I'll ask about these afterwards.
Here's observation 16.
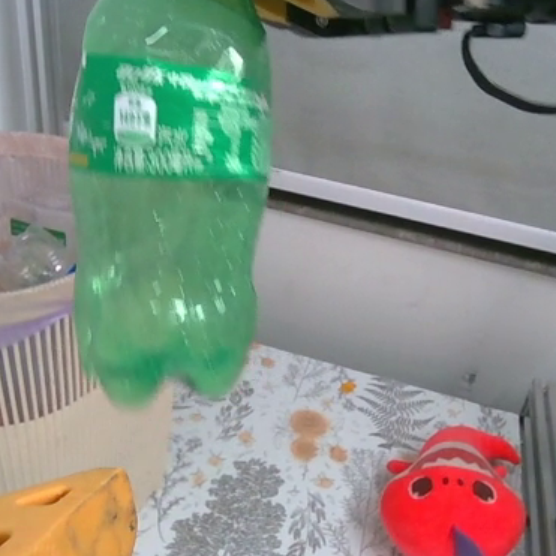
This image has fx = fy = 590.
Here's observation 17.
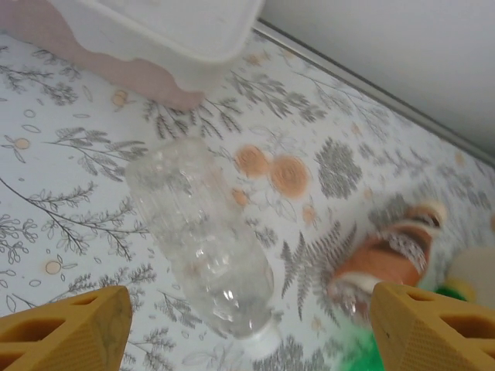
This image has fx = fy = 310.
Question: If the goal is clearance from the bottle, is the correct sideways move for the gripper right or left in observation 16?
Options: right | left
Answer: right

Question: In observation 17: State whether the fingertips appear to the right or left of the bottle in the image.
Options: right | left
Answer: left

